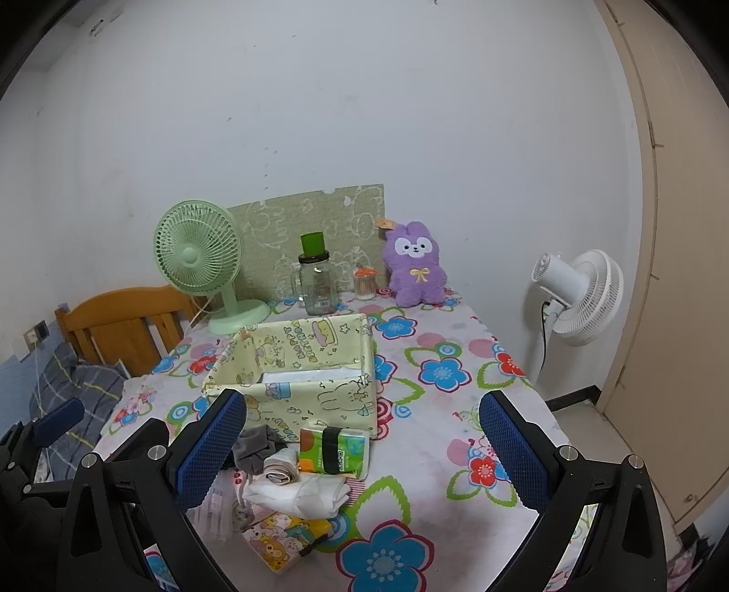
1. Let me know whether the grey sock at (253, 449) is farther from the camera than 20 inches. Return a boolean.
False
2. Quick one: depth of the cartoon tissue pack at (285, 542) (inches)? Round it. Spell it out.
Seven inches
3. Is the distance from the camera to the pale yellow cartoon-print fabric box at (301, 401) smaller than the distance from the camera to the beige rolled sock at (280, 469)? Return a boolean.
False
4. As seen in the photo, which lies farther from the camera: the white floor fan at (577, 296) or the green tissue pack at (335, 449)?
The white floor fan
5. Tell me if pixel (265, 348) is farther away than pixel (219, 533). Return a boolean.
True
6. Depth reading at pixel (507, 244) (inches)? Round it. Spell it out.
Twenty-nine inches
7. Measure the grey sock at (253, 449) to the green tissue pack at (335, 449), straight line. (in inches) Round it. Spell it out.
Three inches
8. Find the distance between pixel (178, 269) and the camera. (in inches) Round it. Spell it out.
Twenty inches
